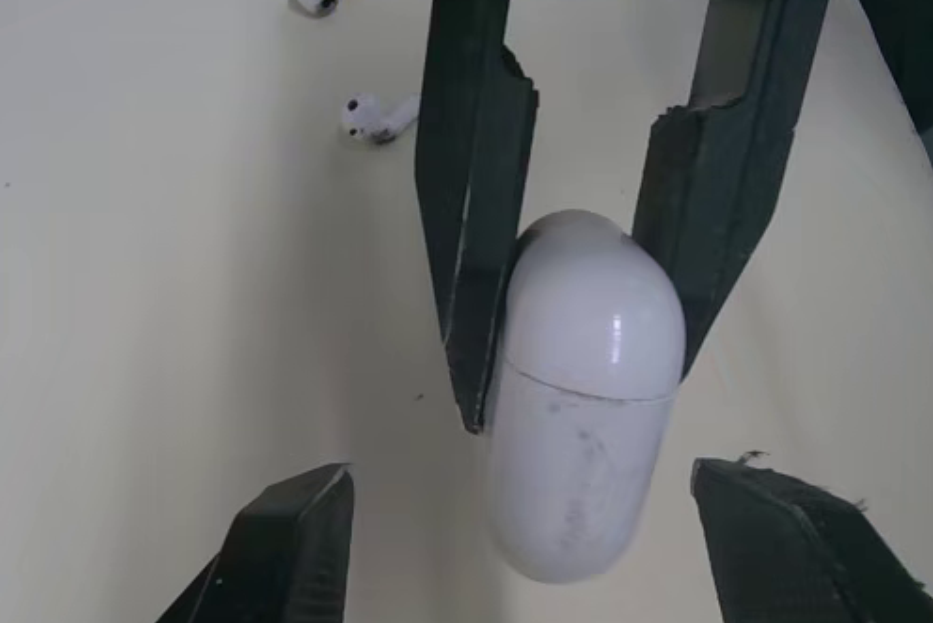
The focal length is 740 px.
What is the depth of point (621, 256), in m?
0.093
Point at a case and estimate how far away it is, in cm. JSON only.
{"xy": [584, 415], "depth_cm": 8.5}
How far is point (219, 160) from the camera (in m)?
0.237
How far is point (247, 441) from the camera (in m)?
0.195
